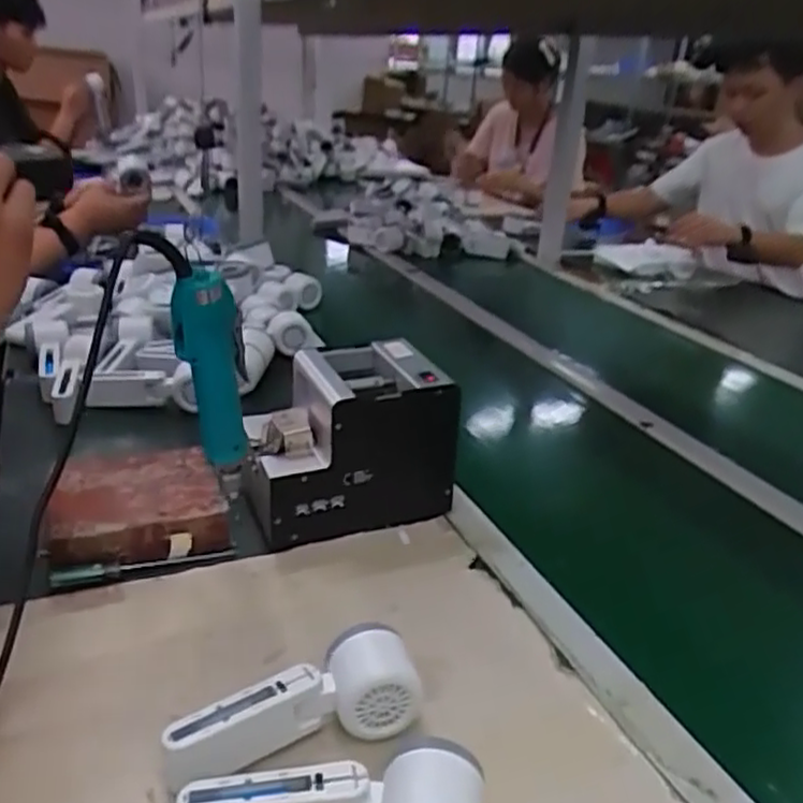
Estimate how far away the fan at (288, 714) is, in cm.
48.1
